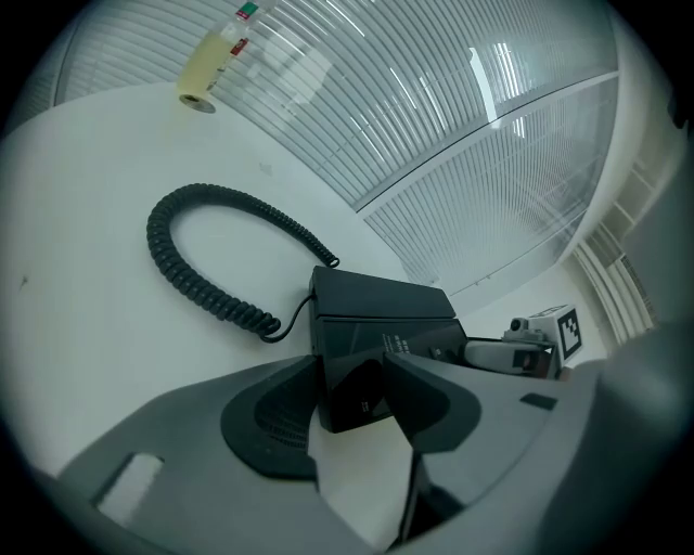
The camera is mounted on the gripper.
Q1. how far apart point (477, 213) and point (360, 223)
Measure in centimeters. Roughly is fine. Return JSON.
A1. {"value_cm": 52}

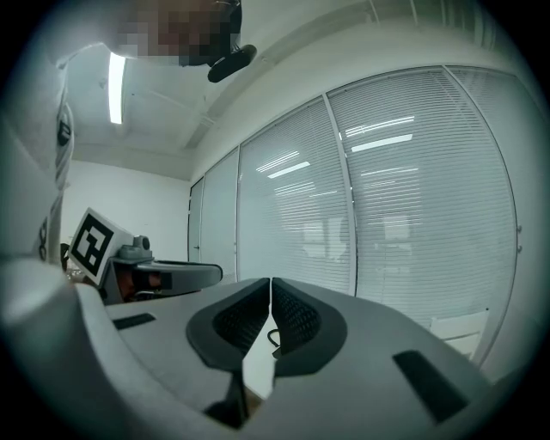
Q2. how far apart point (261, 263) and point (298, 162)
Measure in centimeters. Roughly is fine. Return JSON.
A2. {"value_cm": 87}

